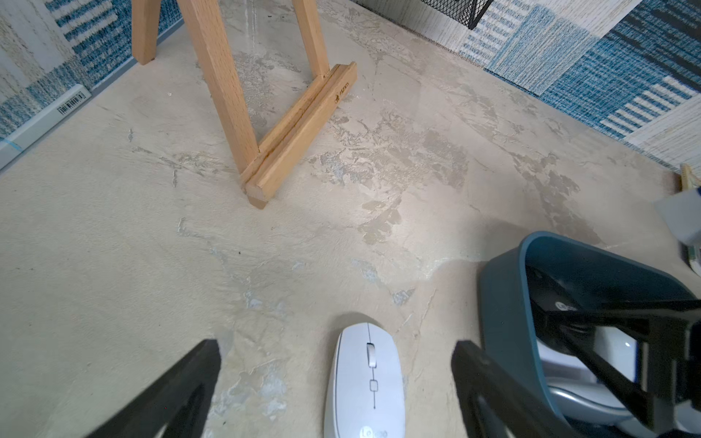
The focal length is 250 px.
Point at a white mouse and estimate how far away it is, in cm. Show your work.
Position in the image: (366, 388)
Edge pixels: (329, 380), (402, 380)
Span in pixels = 402 − 329 = 73 px
True span ≈ 5.6 cm
Depth = focal length × true span / span in pixels = 250 × 5.6 / 73 = 19.2 cm
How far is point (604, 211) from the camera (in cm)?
38.2
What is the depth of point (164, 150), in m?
0.24
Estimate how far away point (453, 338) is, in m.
0.24
